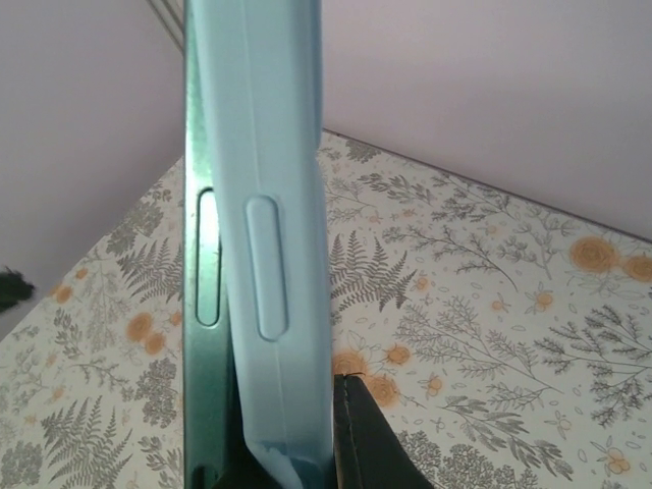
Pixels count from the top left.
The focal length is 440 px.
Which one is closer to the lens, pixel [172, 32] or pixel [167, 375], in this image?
pixel [167, 375]
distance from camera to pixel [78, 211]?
28 in
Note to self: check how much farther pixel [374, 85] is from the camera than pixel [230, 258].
18 in
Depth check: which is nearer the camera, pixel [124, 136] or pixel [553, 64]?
pixel [553, 64]
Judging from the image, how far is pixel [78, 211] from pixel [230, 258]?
30 in
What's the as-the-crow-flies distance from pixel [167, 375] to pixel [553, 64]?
19 in
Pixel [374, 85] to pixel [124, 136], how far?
17 in
